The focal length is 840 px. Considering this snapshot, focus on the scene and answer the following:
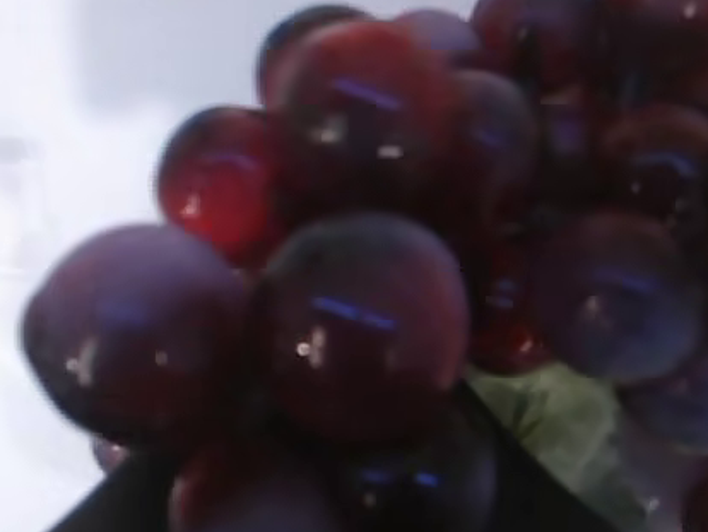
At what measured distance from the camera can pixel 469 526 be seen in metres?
0.08

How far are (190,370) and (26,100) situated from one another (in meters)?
0.11

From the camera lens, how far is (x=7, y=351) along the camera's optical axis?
0.19m

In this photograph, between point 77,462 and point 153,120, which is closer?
point 153,120

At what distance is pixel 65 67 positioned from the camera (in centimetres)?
15.9

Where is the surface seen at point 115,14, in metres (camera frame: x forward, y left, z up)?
(0.154, 0.045, 0.047)

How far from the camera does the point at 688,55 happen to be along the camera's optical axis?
0.398ft

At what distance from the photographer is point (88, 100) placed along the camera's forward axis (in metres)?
0.16

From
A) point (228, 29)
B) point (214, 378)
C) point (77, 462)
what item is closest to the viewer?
point (214, 378)

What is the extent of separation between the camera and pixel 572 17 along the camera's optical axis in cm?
12.1

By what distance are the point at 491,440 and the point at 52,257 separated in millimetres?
116

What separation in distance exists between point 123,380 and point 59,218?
108 mm

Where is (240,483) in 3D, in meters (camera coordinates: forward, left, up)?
(0.075, 0.010, -0.019)

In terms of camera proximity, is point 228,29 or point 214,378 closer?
point 214,378

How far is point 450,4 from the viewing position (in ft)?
0.47

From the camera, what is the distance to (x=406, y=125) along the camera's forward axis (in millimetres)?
84

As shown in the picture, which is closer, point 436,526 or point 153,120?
point 436,526

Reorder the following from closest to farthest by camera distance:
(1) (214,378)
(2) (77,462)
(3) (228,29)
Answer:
(1) (214,378)
(3) (228,29)
(2) (77,462)

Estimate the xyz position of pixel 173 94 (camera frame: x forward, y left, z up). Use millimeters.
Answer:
(158, 35, 33)

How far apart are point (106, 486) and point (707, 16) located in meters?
0.10

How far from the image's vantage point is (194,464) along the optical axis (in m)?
0.08

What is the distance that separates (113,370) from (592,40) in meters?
0.09
